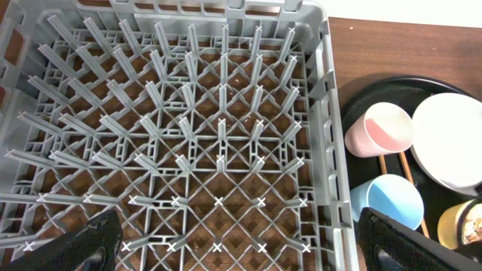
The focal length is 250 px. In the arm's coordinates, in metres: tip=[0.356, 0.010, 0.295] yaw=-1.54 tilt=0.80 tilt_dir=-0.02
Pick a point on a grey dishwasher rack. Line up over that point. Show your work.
Grey dishwasher rack: at (188, 135)
Spot straight below the gripper: (229, 222)
Error right in the picture ≈ -0.070 m
Error up in the picture ≈ 0.130 m
Picture right, in the arm's axes = (cos(yaw), sin(yaw)) = (cos(-1.54), sin(-1.54)) = (0.031, -1.000)
Picture up, in the arm's axes = (-sin(yaw), cos(yaw)) = (1.000, 0.031)
Move = error right × picture right + error up × picture up = -0.070 × (0.031, -1.000) + 0.130 × (1.000, 0.031) = (0.128, 0.074) m
Target = tip + move = (0.356, 0.010) + (0.128, 0.074) = (0.484, 0.084) m
Distance to move = √(0.128² + 0.074²) = 0.148 m
Already lined up (within 0.02 m)? 0.148 ≥ 0.02, so no
